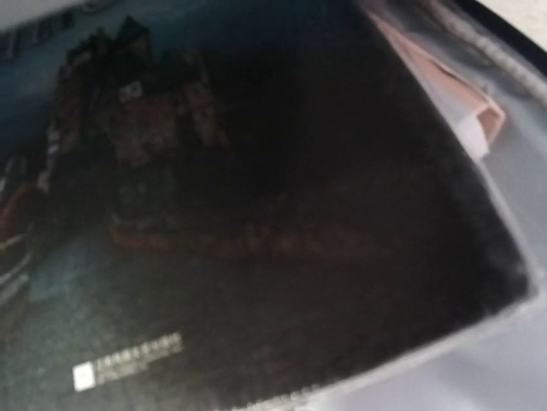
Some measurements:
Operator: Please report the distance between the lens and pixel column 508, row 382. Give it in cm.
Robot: 12.4
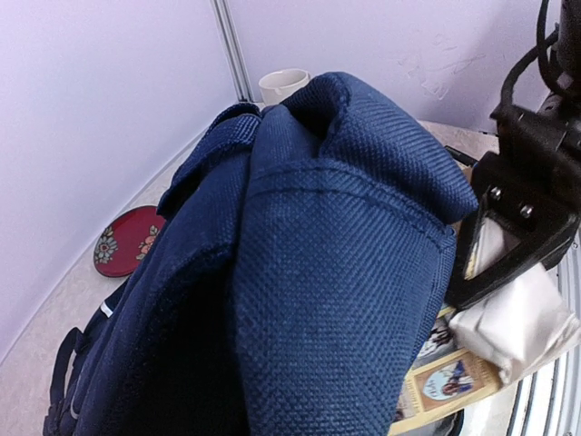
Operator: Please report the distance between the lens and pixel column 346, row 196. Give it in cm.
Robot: 5.8
